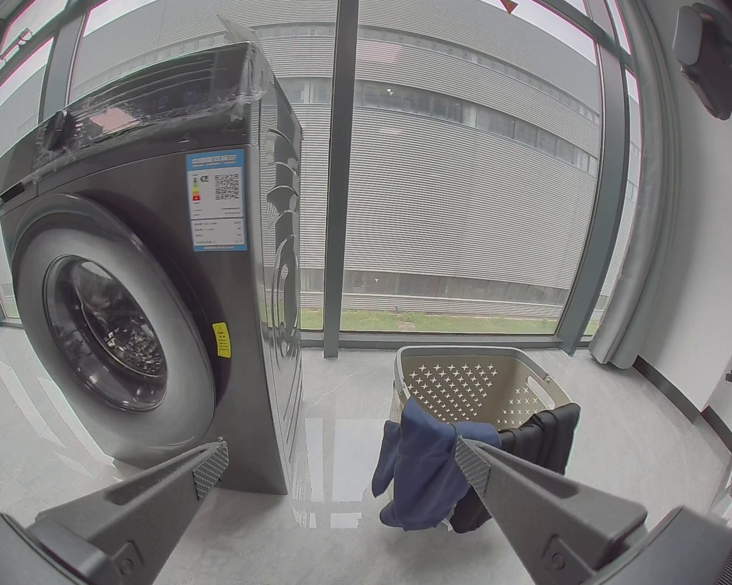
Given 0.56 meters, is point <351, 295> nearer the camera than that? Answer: No
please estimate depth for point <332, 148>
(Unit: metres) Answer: 0.775
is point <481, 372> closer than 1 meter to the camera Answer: Yes
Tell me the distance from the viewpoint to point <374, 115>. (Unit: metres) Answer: 0.884
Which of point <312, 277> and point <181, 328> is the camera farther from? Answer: point <312, 277>
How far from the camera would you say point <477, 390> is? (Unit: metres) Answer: 0.635
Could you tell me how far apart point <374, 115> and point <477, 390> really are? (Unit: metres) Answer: 1.040
